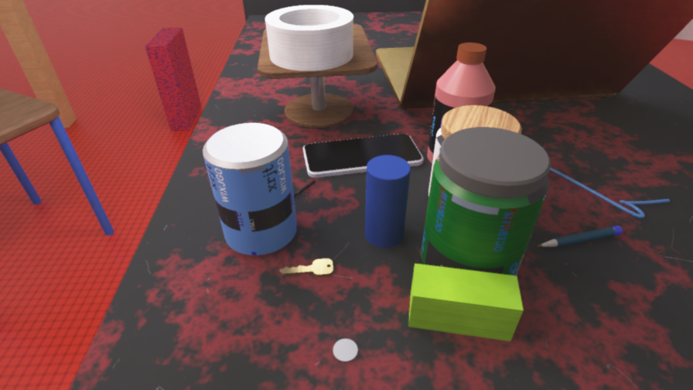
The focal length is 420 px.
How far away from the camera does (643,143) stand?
0.567 metres

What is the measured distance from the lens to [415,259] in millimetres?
404

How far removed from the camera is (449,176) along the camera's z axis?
0.317 m

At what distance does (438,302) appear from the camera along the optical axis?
0.320 meters

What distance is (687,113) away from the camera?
2.080 ft

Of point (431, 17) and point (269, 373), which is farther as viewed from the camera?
point (431, 17)

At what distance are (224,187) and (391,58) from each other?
1.762 feet

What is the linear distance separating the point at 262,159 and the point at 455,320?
0.667 ft

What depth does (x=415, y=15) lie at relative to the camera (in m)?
1.060

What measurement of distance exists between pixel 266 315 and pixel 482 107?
0.297 meters

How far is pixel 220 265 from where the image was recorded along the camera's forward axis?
0.401 metres

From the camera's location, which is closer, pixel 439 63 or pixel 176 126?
pixel 439 63

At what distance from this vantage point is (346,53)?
521 mm

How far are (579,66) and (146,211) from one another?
139.9 cm

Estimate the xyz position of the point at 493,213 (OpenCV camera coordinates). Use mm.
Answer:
(108, 13, 306)

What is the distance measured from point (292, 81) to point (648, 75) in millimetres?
637

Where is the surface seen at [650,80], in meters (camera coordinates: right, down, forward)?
(0.532, -0.201, 0.732)

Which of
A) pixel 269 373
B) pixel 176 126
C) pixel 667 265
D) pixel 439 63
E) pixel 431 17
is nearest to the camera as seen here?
pixel 269 373

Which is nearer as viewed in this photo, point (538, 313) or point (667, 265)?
point (538, 313)

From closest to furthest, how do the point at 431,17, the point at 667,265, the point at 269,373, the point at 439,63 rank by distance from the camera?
the point at 269,373 < the point at 667,265 < the point at 431,17 < the point at 439,63

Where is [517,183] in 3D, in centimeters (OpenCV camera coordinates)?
(12.0, -0.8, 29.4)

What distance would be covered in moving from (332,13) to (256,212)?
12.24 inches

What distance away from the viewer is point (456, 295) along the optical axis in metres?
0.320
